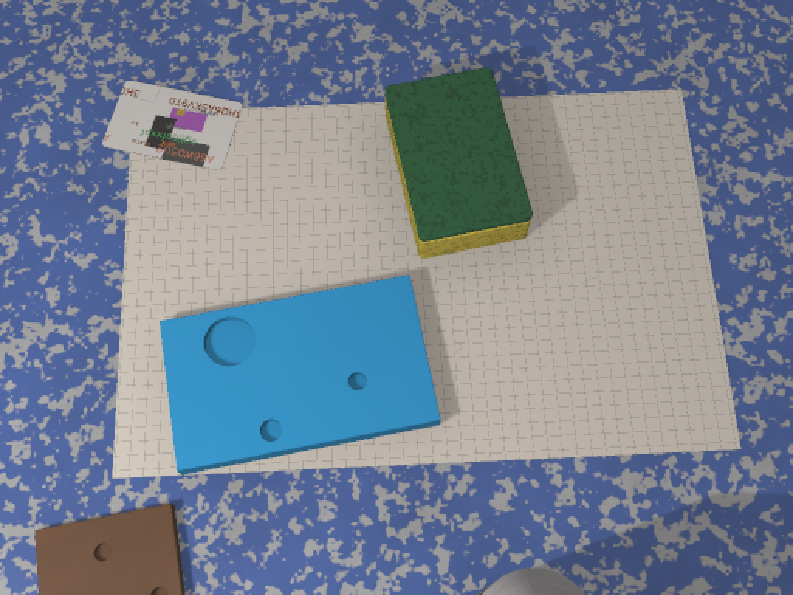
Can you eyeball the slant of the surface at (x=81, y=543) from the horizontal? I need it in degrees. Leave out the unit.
0
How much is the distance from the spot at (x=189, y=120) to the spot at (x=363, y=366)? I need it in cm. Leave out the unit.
21.9
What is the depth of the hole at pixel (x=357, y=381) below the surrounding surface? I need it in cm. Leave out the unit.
0.6
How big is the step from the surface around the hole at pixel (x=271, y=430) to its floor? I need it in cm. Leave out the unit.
0.6
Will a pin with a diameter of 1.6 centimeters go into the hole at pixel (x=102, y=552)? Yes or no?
no
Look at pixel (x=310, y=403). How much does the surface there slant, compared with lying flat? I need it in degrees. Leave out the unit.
0
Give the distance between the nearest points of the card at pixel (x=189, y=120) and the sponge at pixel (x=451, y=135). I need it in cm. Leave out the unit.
10.0
